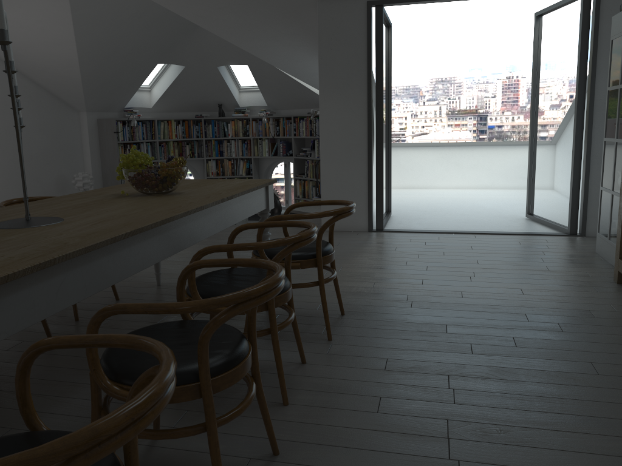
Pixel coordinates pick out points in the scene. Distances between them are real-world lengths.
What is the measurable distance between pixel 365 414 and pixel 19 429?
1387 mm

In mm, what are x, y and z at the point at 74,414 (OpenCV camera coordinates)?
(-988, 825, 2250)

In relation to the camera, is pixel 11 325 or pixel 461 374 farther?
pixel 461 374

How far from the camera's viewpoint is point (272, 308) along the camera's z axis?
2245 mm

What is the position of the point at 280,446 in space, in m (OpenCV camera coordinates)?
(-0.11, 0.85, 1.99)

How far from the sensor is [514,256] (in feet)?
15.3

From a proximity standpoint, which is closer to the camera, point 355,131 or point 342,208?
point 342,208

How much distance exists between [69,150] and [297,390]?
25.2 feet

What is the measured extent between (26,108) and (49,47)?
1.30 m

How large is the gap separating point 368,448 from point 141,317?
6.29 ft

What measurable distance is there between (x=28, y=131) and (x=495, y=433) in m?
7.87

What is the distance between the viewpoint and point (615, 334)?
295 cm

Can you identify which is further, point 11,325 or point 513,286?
point 513,286

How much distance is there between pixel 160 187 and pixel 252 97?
7.95 metres

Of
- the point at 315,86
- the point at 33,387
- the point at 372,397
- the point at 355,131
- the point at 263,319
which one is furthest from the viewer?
the point at 315,86

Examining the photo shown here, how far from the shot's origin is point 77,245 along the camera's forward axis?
1.76 metres

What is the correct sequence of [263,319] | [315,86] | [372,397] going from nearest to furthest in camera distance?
[372,397], [263,319], [315,86]

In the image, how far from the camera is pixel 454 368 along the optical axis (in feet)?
8.47

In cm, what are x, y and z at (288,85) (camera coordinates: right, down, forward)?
(-40, -234, 955)

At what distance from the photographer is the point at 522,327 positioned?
3.07m

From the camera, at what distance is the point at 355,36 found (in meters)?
5.60

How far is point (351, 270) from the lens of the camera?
4.34m

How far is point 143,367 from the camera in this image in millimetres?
1554
